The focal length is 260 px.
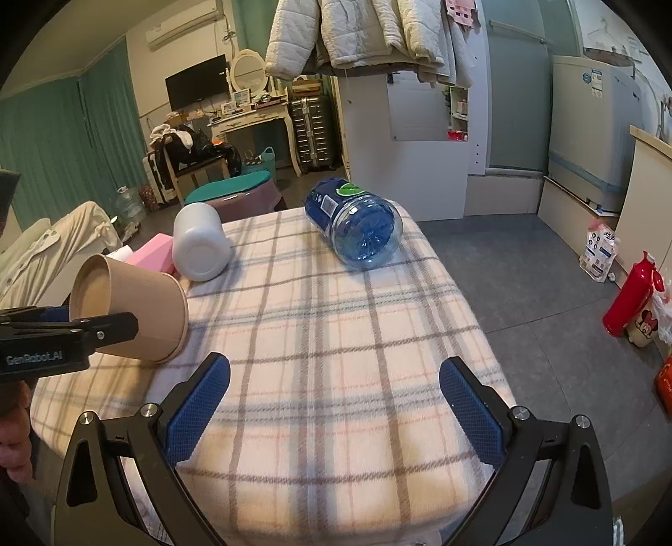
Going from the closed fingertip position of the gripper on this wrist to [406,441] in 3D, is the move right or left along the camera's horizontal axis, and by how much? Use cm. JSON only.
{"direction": "right", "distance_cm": 4.0}

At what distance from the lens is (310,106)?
179.2 cm

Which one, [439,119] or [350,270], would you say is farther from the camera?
[439,119]

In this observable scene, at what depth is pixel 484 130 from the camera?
99.1cm

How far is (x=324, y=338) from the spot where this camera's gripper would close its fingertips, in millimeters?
69

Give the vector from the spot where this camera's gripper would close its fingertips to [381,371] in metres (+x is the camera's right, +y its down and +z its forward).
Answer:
(0.030, 0.024, 0.038)

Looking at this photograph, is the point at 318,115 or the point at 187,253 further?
the point at 318,115

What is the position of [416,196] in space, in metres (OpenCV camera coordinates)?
(0.401, -0.429, 1.206)

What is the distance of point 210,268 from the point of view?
268mm

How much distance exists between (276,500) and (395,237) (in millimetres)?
241

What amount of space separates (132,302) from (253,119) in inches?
89.21

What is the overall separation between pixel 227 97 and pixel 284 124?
0.758 m

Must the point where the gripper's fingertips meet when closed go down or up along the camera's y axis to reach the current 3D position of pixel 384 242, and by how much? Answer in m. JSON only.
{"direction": "up", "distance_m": 0.075}

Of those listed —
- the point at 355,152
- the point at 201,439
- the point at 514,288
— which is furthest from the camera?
the point at 355,152

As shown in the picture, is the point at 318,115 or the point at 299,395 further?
the point at 318,115

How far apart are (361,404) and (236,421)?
86mm

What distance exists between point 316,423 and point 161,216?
276.9cm

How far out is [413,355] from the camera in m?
0.173

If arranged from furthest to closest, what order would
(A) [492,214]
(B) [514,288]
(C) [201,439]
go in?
(A) [492,214]
(B) [514,288]
(C) [201,439]

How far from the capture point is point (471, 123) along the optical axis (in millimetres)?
967

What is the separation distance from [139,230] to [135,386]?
2.612m

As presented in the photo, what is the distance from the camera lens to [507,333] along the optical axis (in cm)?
71.8

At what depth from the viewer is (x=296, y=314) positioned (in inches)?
8.63

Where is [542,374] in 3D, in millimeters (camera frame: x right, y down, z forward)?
(644, 288, 575)

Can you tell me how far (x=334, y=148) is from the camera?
2116 millimetres

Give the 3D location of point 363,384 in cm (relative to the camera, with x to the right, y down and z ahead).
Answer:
(1.9, 6.8, 16.2)

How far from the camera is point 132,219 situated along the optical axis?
6.848 feet
